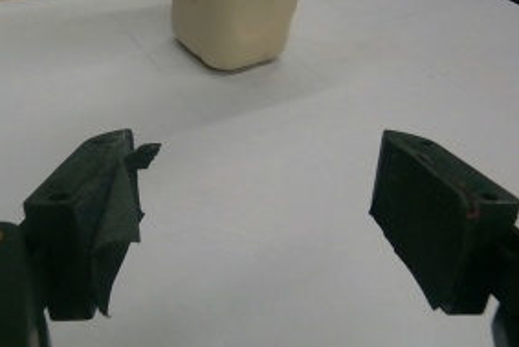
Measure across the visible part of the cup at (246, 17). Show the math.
True span ≈ 9.7 cm
Opposite edges: (171, 17), (292, 17)
Span in pixels = 292 - 171 = 121 px
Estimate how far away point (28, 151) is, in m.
0.24
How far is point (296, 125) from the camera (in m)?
0.29
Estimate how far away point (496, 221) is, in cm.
7.6
